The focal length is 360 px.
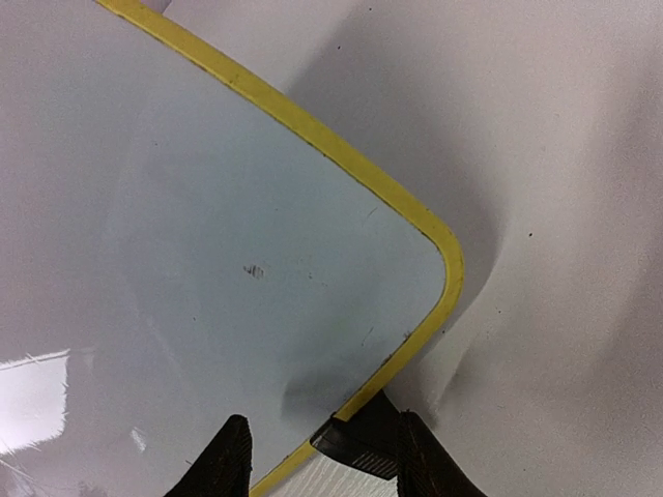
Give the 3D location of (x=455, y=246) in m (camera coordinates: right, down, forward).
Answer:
(0.038, -0.001, 0.099)

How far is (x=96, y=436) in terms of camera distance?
0.114 meters

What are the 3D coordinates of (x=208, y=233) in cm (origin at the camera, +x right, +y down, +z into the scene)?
(-3.0, -0.4, 9.0)

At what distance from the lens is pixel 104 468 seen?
12.1cm

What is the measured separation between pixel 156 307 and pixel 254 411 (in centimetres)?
4.8

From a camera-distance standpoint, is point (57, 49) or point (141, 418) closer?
point (57, 49)

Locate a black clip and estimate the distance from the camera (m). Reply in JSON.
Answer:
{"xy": [358, 440], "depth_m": 0.101}

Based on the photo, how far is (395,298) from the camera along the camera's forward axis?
100mm

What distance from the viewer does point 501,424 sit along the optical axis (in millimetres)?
98

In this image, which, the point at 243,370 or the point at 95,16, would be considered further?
the point at 243,370

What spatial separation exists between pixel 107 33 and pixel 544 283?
0.494 feet

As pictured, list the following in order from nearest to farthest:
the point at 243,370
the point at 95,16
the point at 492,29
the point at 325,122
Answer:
the point at 95,16
the point at 243,370
the point at 492,29
the point at 325,122

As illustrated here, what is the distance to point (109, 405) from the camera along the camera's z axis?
0.359 ft

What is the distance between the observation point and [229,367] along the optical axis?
105 mm

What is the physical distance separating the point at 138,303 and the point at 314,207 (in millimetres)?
60

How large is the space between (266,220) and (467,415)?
91mm

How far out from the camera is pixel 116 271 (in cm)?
9.1

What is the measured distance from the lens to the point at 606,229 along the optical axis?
0.305 ft
